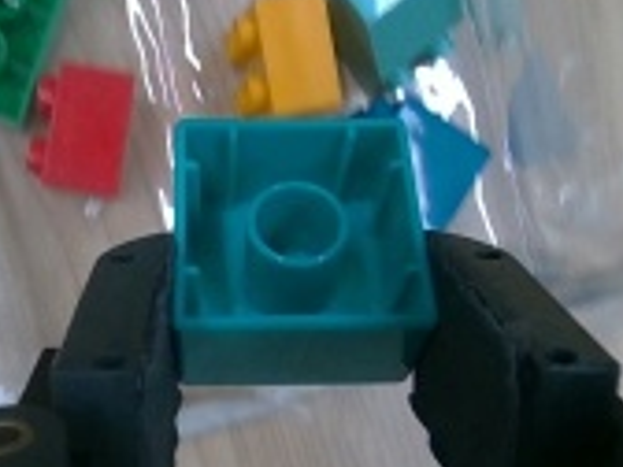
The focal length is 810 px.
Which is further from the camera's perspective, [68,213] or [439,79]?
[439,79]

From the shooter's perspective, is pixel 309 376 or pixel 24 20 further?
pixel 24 20

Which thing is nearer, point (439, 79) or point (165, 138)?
point (165, 138)

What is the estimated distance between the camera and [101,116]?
0.198 meters

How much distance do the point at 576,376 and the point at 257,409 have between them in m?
0.177

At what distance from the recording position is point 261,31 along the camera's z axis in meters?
0.208

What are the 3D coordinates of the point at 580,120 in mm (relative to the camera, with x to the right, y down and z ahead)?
(85, -36, 267)

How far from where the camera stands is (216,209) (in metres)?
0.102

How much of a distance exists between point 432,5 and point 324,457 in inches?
5.34

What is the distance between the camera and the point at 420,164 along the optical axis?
0.220 metres

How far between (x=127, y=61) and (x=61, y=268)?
0.206 feet

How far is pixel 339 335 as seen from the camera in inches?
3.57

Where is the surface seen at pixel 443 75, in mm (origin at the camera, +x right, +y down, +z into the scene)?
(40, -49, 254)

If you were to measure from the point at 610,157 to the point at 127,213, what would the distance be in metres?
0.155

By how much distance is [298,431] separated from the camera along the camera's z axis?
24.4 cm

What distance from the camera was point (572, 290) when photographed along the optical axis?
267 millimetres

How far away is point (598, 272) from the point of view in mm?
270

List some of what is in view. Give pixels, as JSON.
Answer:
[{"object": "teal brick", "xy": [302, 242]}]
